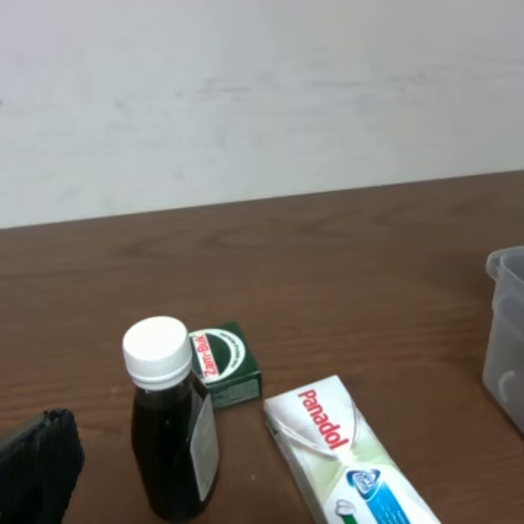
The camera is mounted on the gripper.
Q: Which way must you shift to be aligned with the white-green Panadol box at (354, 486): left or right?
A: right
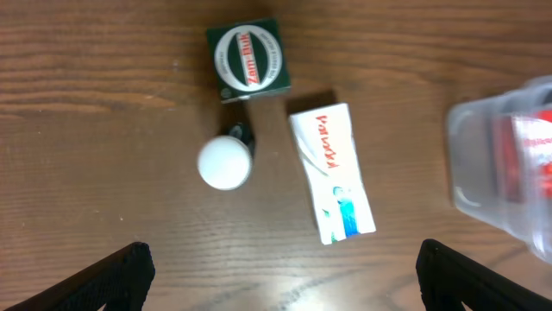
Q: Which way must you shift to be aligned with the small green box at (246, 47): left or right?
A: left
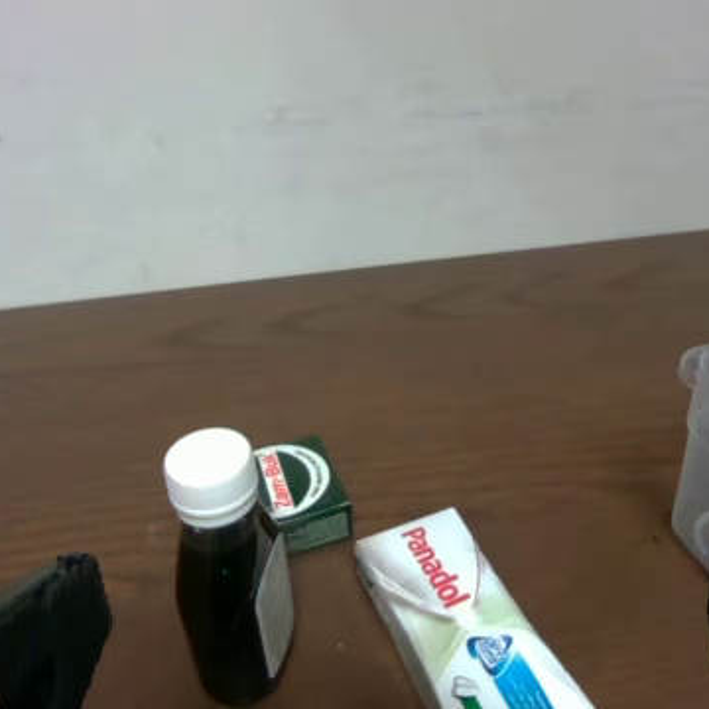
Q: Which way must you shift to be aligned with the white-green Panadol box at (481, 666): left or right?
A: right
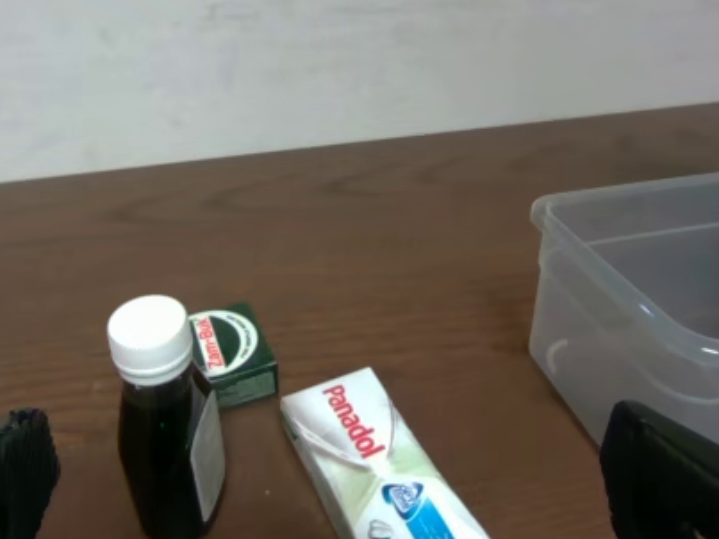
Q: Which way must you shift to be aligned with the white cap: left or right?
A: left
